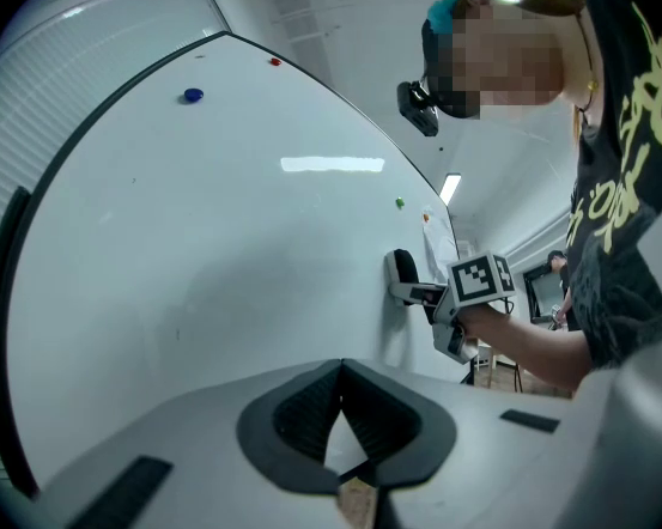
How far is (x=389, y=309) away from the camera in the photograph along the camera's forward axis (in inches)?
12.91

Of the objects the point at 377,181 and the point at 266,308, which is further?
the point at 377,181

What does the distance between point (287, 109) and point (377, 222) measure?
30.8 cm

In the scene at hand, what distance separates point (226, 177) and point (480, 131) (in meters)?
3.427

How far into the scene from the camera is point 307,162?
0.296 meters

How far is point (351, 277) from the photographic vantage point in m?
0.287

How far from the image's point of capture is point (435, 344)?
252mm

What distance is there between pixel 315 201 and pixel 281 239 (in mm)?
96

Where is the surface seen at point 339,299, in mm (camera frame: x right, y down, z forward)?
(12, 52, 261)

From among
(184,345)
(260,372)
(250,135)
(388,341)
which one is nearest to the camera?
(184,345)

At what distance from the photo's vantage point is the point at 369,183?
1.330 ft

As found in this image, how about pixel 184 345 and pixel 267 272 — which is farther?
pixel 267 272

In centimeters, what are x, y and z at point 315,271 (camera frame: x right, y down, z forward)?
(-2.2, 0.9, 24.8)

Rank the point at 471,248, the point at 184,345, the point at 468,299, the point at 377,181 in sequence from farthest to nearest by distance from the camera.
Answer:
the point at 471,248
the point at 377,181
the point at 468,299
the point at 184,345

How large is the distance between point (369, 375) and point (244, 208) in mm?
218

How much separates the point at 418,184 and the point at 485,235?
411.8cm

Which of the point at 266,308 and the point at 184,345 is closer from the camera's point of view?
the point at 184,345

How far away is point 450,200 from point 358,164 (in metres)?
3.968

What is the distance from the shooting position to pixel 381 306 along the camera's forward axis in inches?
12.42

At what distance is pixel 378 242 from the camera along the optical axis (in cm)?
36.2

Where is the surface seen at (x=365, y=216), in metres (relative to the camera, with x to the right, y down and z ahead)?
(0.070, -0.100, 0.358)

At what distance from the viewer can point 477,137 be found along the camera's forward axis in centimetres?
194.6

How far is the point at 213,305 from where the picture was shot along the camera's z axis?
0.162 metres
